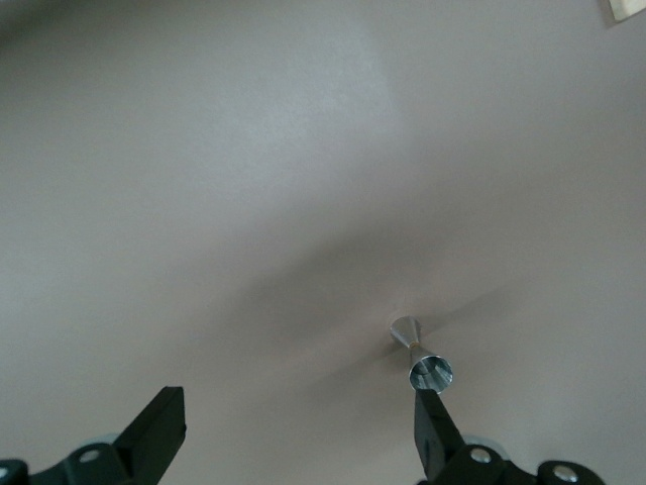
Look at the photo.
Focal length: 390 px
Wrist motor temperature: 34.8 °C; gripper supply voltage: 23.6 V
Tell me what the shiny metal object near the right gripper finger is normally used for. It is normally used for measuring liquids, such as spirits for cocktails.
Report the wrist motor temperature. The wrist motor temperature is 34.8 °C.
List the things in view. A metal jigger, two black gripper fingers, a pale surface, and part of a whitish object at the top right corner.
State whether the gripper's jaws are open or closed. The gripper's jaws are wide open.
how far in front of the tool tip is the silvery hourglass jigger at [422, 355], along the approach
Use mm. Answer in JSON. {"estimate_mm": 257}
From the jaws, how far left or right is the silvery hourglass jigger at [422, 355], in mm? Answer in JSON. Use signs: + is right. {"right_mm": 115}
